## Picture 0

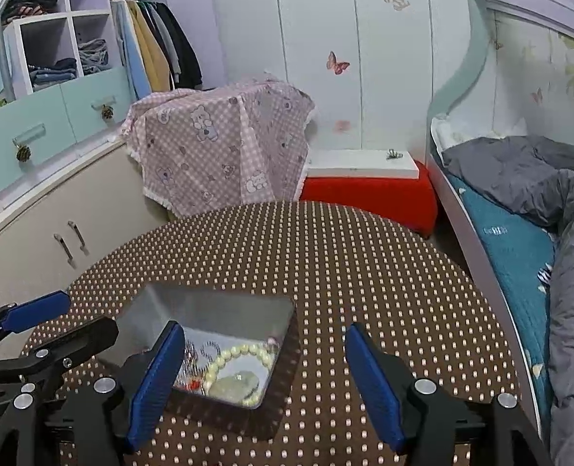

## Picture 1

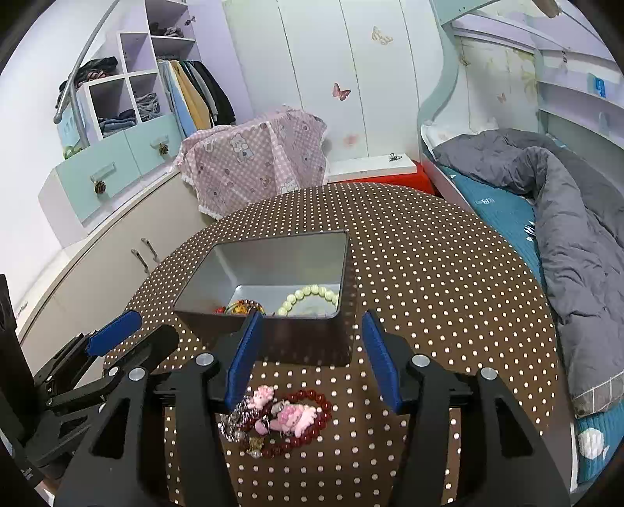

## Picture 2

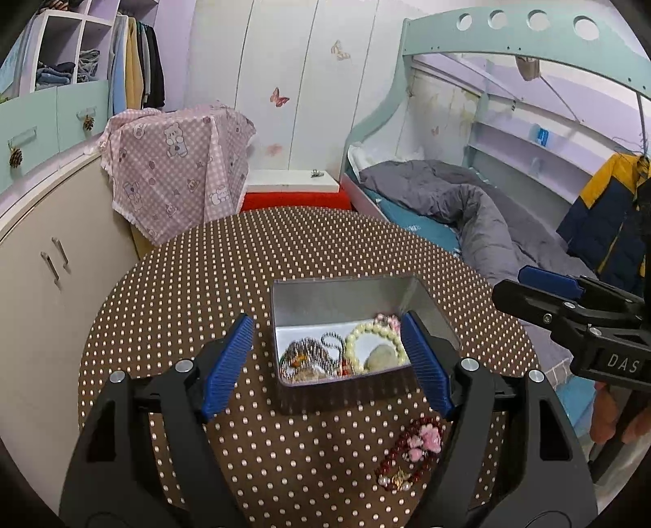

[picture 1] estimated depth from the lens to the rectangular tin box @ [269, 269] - 25.0 centimetres
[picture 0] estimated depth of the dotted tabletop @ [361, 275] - 33.2 centimetres
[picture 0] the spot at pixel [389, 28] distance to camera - 121.1 centimetres
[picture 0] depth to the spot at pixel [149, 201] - 113.0 centimetres
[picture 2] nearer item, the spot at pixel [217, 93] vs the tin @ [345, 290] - The tin @ [345, 290]
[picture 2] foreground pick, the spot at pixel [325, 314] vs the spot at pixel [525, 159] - The spot at pixel [325, 314]
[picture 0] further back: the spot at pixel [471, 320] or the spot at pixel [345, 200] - The spot at pixel [345, 200]
